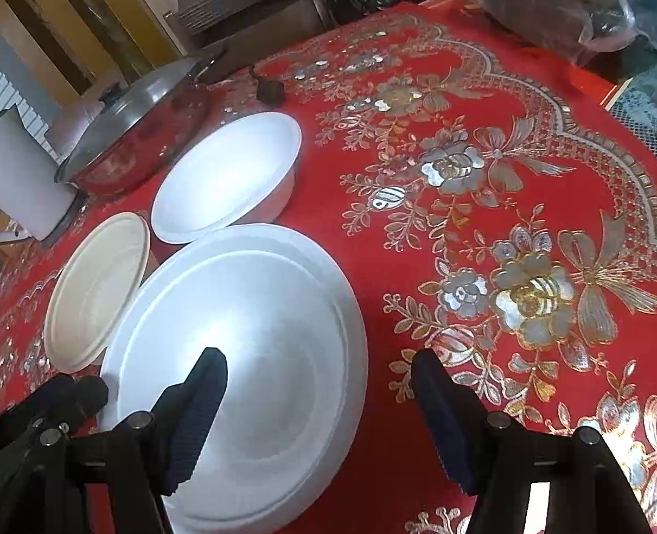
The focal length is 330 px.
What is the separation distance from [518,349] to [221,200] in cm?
24.2

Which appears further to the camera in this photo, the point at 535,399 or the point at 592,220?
the point at 592,220

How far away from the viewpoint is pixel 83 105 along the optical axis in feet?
2.45

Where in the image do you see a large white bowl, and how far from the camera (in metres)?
[242, 365], 0.173 metres

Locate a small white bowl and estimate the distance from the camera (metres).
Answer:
(228,175), 0.272 metres

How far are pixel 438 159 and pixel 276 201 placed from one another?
115mm

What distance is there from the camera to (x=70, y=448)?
0.197 ft

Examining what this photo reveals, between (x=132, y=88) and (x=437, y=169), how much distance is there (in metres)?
0.42

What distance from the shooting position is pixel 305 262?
5.70 inches

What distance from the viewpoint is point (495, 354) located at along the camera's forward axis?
0.14 m

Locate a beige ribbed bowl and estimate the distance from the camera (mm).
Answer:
(98, 289), 273 mm

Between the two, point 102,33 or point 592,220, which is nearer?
point 592,220

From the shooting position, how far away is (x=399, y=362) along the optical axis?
0.521 ft

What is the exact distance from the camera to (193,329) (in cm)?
17.9

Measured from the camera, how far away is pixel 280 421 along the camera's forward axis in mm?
152

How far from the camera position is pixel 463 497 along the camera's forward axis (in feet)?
0.37

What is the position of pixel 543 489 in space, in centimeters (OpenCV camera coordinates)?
(9.6, 9.8, 10.1)

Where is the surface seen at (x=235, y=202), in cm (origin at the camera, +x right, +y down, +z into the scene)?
(-7.7, -5.3, 26.7)

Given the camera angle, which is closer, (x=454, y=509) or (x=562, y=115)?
(x=454, y=509)

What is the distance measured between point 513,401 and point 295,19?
0.91 meters
